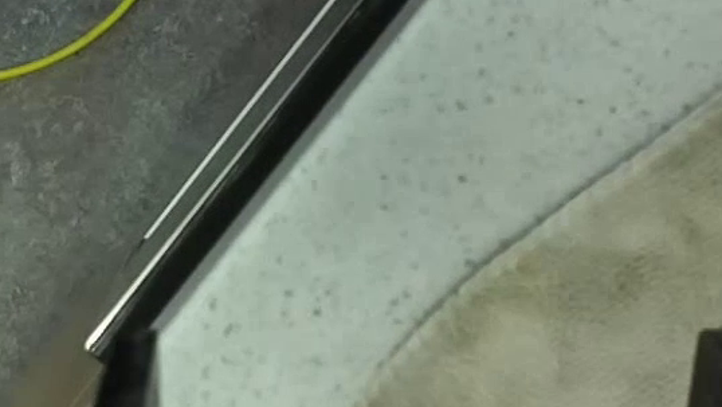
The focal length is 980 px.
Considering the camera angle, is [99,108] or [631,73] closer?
[631,73]

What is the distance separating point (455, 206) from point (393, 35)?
0.041 m

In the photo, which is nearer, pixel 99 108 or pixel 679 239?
pixel 679 239

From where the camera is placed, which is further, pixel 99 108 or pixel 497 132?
pixel 99 108

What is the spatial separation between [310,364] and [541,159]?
7.0 centimetres

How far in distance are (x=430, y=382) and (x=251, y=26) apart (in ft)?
2.903

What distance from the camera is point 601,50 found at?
22.6 centimetres

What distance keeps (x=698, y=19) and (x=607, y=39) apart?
0.020 meters

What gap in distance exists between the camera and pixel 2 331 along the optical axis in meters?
1.075

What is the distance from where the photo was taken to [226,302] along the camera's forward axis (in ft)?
0.734

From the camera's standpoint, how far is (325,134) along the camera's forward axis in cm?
22.3

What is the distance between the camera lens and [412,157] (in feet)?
0.737

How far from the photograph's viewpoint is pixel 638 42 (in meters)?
0.227

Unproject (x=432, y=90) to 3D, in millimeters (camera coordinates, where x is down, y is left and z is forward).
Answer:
(-25, -15, 223)

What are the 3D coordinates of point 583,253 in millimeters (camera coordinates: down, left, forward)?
(11, -49, 230)

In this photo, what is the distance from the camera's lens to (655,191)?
0.752 feet

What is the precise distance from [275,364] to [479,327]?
4.7 centimetres

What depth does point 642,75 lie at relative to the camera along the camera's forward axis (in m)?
0.229

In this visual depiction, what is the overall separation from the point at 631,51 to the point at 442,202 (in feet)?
0.171

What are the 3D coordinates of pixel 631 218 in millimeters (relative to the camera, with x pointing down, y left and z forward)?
(3, -59, 230)

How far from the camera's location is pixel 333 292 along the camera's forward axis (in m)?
0.226
